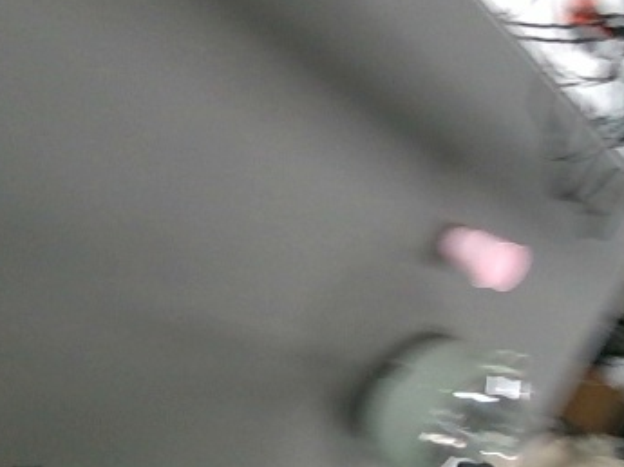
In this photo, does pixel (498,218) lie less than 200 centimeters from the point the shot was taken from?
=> yes
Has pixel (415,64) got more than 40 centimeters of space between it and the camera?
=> yes
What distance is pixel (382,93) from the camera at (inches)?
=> about 34.7 inches
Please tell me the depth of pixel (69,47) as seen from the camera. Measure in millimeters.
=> about 629 millimeters
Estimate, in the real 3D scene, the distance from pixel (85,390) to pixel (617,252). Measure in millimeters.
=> about 1125 millimeters
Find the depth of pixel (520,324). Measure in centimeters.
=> about 134.2 centimeters
